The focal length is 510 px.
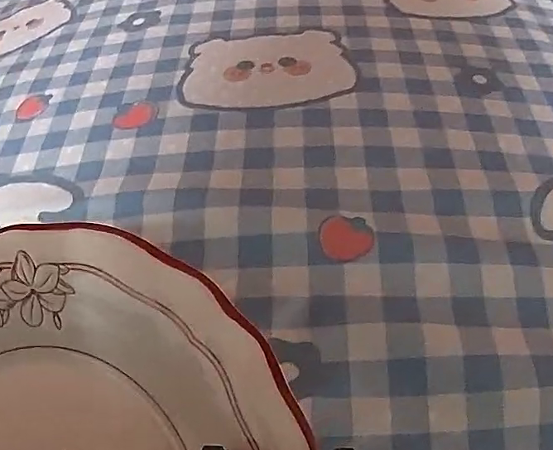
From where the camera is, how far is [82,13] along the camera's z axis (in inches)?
14.45

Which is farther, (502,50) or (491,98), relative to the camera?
(502,50)

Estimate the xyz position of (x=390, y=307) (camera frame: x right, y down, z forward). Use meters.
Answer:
(0.046, 0.032, 0.199)

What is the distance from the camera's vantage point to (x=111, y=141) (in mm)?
268

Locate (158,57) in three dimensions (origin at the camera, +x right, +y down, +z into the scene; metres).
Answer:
(-0.075, -0.111, 0.314)

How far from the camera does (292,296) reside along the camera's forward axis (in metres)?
0.20

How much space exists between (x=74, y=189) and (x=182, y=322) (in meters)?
0.15

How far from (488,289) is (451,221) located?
37 mm

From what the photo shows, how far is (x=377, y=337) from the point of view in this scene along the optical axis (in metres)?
0.19

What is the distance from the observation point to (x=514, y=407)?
17.0 cm

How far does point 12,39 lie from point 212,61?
0.623ft

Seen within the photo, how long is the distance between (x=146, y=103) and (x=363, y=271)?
6.39 inches

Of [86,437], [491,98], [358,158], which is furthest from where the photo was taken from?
[491,98]

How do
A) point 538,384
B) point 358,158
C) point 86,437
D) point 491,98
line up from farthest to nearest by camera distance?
point 491,98
point 358,158
point 538,384
point 86,437

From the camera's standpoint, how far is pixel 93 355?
14.5cm

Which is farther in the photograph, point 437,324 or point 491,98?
point 491,98

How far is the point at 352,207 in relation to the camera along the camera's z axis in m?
0.23

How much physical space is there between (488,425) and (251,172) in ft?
0.51

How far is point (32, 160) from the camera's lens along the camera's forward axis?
26.7 centimetres

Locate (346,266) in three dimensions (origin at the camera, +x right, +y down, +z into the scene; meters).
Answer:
(0.029, 0.017, 0.211)

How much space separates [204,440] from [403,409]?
3.36 inches

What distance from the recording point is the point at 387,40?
1.021 feet

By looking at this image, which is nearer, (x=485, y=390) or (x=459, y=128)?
(x=485, y=390)
